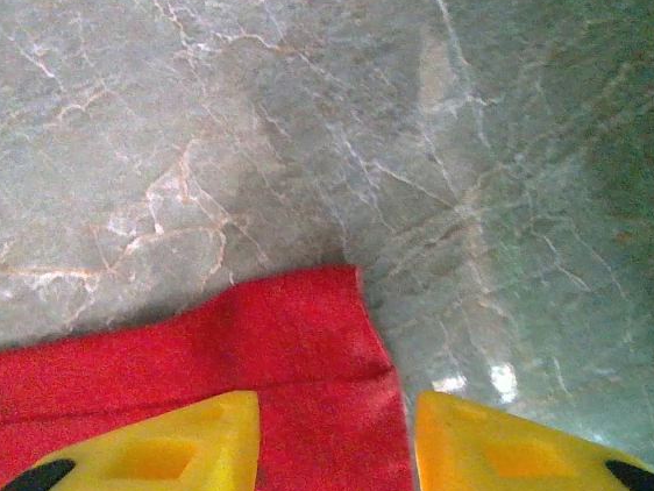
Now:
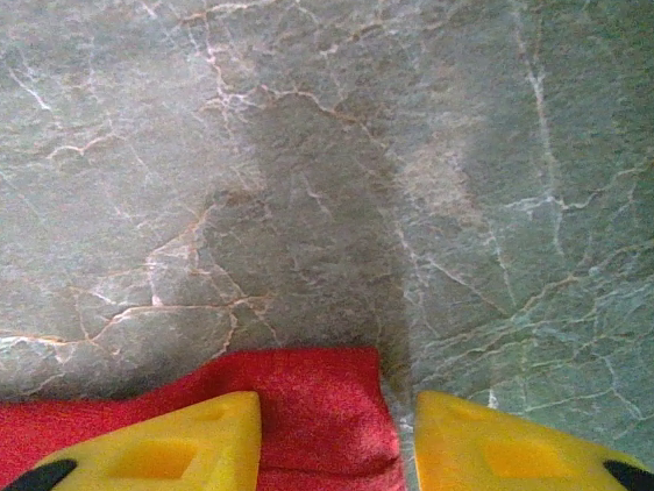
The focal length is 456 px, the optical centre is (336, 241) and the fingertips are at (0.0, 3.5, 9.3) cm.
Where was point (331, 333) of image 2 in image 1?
[304, 239]
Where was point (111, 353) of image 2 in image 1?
[128, 278]
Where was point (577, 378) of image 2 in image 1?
[523, 258]
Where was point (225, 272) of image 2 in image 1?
[210, 196]
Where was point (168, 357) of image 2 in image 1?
[174, 276]
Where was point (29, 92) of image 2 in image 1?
[37, 65]
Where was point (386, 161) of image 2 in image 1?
[327, 83]
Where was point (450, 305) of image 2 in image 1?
[401, 203]
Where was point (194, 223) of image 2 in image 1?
[180, 157]
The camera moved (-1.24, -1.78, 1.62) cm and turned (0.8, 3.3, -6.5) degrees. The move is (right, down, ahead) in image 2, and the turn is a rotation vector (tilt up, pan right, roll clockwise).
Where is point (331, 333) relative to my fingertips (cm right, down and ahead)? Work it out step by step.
Match in image 1: (304, 239)
Lens distortion: small
With the camera's turn undone = (304, 239) rotated by (-0.8, -3.3, 6.5) degrees = (278, 240)
Disparity in y = 240 - 333 = -93 px
Pixels from centre = 240 - 241 = -1 px
Depth = (focal length * move down - pixels from centre * move ahead) / disparity = (456 * (-1.78) - (-1) * 1.62) / (-93) = (-811.68 - (-1.62)) / (-93) = -810.06 / (-93) = 8.7 cm
Right of the camera = (x - centre x) * depth / focal length = (331 - 336) * 8.7 / 456 = -0.1 cm
Down from the camera = (y - centre y) * depth / focal length = (333 - 241) * 8.7 / 456 = 1.8 cm
From the fingertips = (right, down, depth) - fingertips = (-0.1, 1.8, 8.7) - (0.0, 3.5, 9.3) = (-0.1, -1.7, -0.6) cm
Between the fingers? no
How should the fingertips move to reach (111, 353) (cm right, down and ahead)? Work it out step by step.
Match in image 1: (128, 278)
Lens distortion: small
With the camera's turn undone = (128, 278) rotated by (-0.8, -3.3, 6.5) degrees = (92, 260)
Disparity in y = 260 - 353 = -93 px
Pixels from centre = 260 - 241 = 19 px
Depth = (focal length * move down - pixels from centre * move ahead) / disparity = (456 * (-1.78) - 19 * 1.62) / (-93) = (-811.68 - 30.78) / (-93) = -842.46 / (-93) = 9.1 cm
Right of the camera = (x - centre x) * depth / focal length = (111 - 336) * 9.1 / 456 = -4.5 cm
Down from the camera = (y - centre y) * depth / focal length = (353 - 241) * 9.1 / 456 = 2.2 cm
From the fingertips = (right, down, depth) - fingertips = (-4.5, 2.2, 9.1) - (0.0, 3.5, 9.3) = (-4.5, -1.3, -0.2) cm
Between the fingers? maybe
